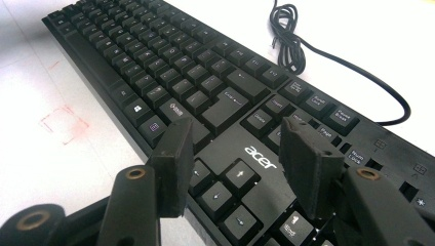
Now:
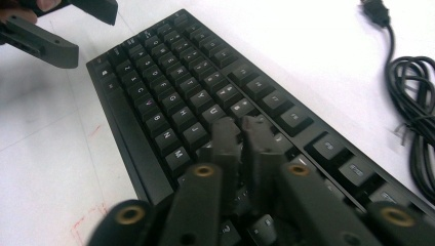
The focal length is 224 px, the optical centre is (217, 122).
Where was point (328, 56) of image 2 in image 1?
[236, 10]
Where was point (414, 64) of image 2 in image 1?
[285, 10]
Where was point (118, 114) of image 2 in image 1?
[75, 45]
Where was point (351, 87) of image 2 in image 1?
[249, 26]
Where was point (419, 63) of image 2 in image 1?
[287, 8]
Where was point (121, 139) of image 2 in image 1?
[79, 60]
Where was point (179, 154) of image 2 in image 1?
[125, 59]
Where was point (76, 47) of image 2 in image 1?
moved
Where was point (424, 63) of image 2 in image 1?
[290, 8]
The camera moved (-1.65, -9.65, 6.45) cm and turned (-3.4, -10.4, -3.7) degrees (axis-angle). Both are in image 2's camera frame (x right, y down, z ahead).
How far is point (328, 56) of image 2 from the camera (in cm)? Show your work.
In image 1: (236, 10)
Lens distortion: small
With the camera's turn undone = (236, 10) rotated by (3.4, 10.4, 3.7) degrees = (288, -9)
Parallax in y = -9 - 56 = -65 px
Pixels from centre = -9 - 122 = -131 px
Depth = (focal length * move down - pixels from centre * move ahead) / parallax = (224 * (-9.65) - (-131) * 6.45) / (-65) = (-2161.6 - (-844.95)) / (-65) = -1316.65 / (-65) = 20.3 cm
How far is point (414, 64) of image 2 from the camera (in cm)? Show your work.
In image 1: (285, 10)
Lens distortion: small
With the camera's turn undone = (285, 10) rotated by (3.4, 10.4, 3.7) degrees = (344, -11)
Parallax in y = -11 - 64 = -75 px
Pixels from centre = -11 - 122 = -133 px
Depth = (focal length * move down - pixels from centre * move ahead) / parallax = (224 * (-9.65) - (-133) * 6.45) / (-75) = (-2161.6 - (-857.85)) / (-75) = -1303.75 / (-75) = 17.4 cm
